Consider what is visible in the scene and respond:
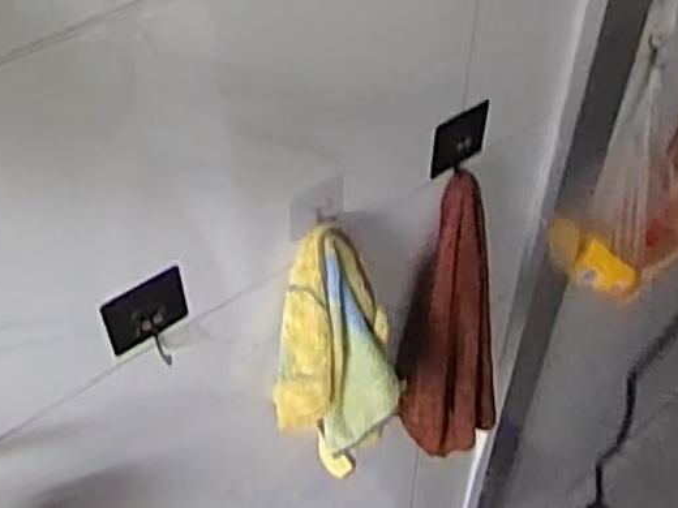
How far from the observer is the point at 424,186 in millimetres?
839

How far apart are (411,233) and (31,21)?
485 mm

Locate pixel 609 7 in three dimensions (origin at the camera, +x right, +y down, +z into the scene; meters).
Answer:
(0.243, -0.222, 0.791)

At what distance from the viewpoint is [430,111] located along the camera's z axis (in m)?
0.768

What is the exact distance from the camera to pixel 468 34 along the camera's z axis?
28.45 inches

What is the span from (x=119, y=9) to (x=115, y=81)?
0.056 m

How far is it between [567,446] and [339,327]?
817 millimetres

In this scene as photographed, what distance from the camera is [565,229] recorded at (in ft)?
3.600

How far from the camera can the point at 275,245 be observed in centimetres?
72.4

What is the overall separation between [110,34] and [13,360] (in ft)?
0.907

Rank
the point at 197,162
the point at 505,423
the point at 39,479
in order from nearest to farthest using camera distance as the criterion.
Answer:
1. the point at 197,162
2. the point at 39,479
3. the point at 505,423

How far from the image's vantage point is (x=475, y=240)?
2.898ft

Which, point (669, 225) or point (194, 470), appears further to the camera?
point (669, 225)

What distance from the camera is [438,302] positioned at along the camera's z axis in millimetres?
927

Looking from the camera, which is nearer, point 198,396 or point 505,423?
point 198,396

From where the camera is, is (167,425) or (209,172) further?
(167,425)

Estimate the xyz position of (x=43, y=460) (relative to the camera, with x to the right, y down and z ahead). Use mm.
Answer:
(-253, 177, 760)

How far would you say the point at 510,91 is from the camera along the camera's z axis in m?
0.839

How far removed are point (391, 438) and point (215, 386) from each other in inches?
17.68

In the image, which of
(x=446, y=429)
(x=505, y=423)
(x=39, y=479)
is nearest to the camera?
(x=39, y=479)

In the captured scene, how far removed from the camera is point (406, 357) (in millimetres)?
1000

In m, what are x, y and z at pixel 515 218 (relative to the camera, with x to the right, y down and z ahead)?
(0.201, -0.041, 1.004)

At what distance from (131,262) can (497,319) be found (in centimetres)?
58.9
